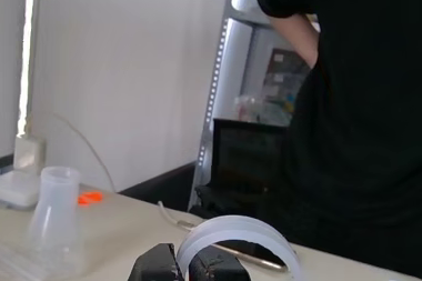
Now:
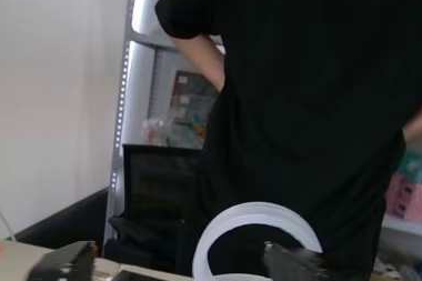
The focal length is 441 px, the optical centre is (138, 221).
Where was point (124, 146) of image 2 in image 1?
[215, 120]
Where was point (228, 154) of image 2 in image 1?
[313, 129]
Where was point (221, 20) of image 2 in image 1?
[318, 0]
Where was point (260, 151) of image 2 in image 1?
[345, 127]
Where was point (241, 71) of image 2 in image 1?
[334, 49]
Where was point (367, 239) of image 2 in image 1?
out of view
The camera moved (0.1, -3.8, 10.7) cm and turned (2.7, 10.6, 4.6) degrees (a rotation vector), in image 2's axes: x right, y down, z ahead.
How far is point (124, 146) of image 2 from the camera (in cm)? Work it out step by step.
Same point in image 1: (215, 120)
Lens distortion: small
Corrected for the turn = (215, 120) rotated by (-2.7, -10.6, -4.6) degrees = (125, 140)
Parallax in y = 140 - 146 = -6 px, too small to triangulate
Depth ~ 145.8 cm
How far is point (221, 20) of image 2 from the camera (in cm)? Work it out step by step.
Same point in image 1: (318, 0)
Lens distortion: too large to triangulate
Depth ~ 83.2 cm
